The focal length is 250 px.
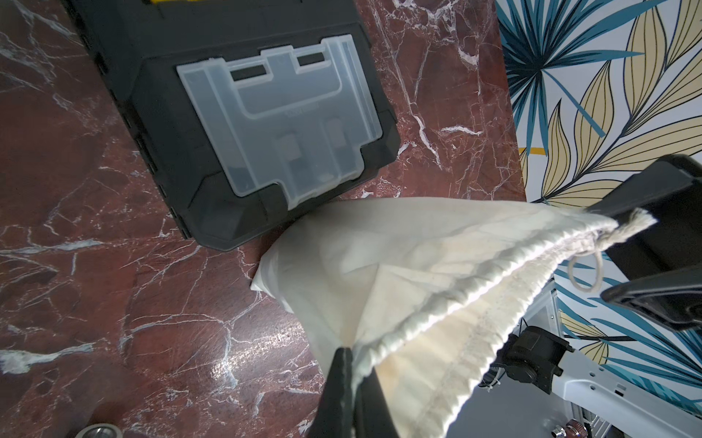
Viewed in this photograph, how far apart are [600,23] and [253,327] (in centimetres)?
81.2

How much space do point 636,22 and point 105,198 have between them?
86.7 cm

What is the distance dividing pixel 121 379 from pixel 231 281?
0.469 feet

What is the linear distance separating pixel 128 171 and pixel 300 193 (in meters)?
0.236

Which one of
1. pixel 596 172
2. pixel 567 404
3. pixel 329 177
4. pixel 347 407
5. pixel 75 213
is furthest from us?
pixel 567 404

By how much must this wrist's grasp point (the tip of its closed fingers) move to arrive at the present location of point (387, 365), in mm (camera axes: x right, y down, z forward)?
(15, 8, 9)

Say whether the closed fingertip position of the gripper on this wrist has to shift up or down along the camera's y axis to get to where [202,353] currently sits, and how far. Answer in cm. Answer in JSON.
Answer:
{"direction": "down", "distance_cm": 11.0}

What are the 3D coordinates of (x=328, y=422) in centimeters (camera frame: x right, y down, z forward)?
(-0.6, 4.7, 6.0)

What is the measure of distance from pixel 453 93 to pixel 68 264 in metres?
0.643

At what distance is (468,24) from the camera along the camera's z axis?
539 millimetres

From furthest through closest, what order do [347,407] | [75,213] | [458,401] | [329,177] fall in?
[75,213] > [329,177] > [458,401] > [347,407]

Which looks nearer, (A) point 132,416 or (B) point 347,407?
(B) point 347,407

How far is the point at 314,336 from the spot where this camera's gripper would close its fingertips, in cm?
5.9

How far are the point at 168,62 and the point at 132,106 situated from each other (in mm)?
38

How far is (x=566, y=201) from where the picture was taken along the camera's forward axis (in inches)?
24.00

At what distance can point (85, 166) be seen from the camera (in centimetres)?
26.2

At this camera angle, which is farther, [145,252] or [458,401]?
[145,252]

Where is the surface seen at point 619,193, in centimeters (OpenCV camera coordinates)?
(17.3, -1.5, 15.8)

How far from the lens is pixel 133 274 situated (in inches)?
10.99

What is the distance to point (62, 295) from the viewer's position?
25.4 cm

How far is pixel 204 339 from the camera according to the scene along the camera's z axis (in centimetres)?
31.0

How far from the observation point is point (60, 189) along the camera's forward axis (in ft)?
0.832

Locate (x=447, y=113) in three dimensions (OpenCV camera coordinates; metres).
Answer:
(0.199, -0.202, 0.508)

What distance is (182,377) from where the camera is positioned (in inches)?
11.78

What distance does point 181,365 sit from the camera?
11.76 inches

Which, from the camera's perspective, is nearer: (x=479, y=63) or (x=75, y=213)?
(x=75, y=213)

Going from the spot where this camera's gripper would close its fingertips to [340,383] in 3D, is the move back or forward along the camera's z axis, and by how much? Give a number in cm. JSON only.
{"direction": "back", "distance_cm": 2.3}
